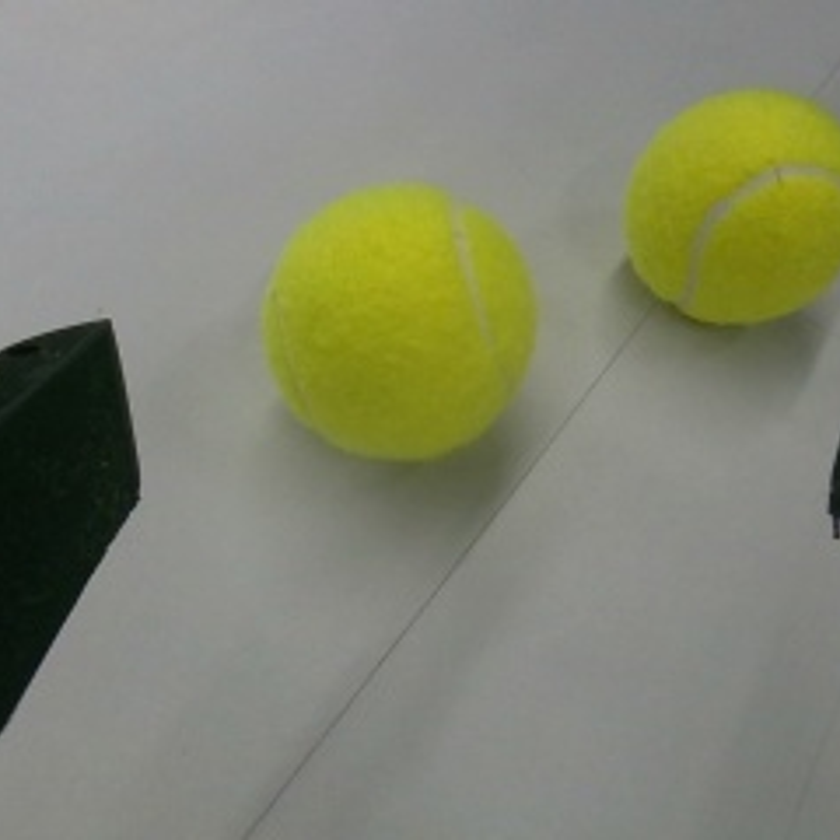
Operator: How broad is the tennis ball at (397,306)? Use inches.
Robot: Roughly 2.4 in
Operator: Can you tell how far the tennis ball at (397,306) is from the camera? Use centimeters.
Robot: Roughly 15.9 cm
